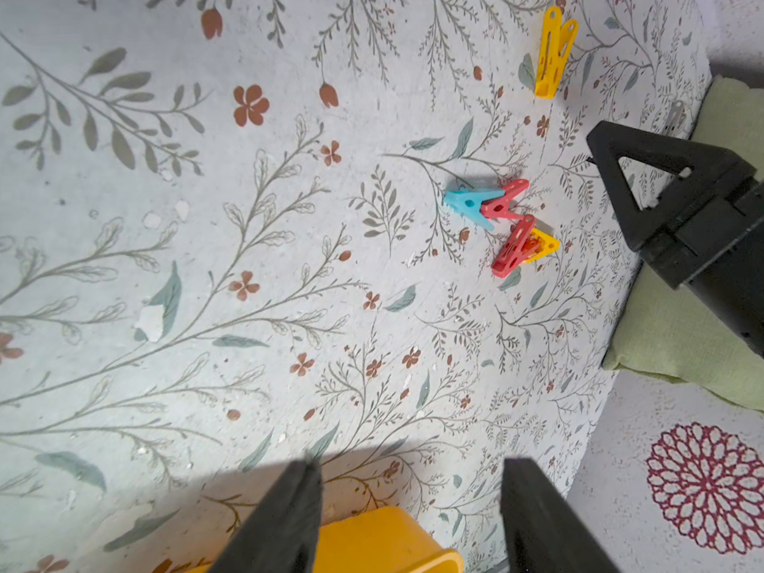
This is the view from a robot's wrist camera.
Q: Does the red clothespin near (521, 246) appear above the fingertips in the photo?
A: Yes.
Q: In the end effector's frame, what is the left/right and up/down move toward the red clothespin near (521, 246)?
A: 0.082 metres to the right, 0.062 metres down.
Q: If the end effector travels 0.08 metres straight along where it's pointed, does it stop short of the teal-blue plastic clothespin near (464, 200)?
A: Yes.
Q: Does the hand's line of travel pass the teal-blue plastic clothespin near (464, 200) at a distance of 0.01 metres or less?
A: No.
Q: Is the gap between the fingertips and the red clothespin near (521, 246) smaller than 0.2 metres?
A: No.
